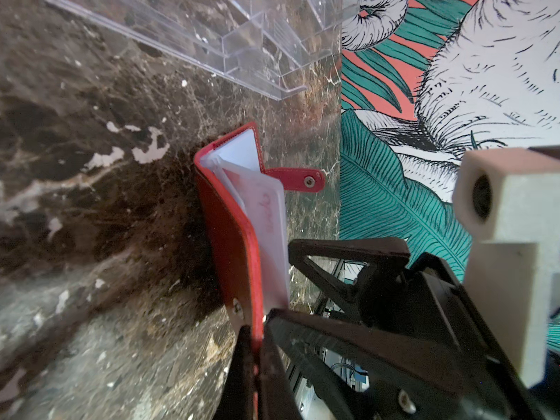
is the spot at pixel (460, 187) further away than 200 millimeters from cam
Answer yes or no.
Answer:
no
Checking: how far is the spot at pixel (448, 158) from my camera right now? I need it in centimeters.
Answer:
59.7 centimeters, roughly.
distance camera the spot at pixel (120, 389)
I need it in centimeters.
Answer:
9.7 centimeters or so.
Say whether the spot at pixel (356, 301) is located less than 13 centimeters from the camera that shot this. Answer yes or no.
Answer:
no
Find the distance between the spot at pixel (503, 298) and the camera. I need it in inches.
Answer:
Close to 4.7 inches.
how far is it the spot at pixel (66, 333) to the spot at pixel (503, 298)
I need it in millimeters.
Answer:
They're about 181 millimeters apart.
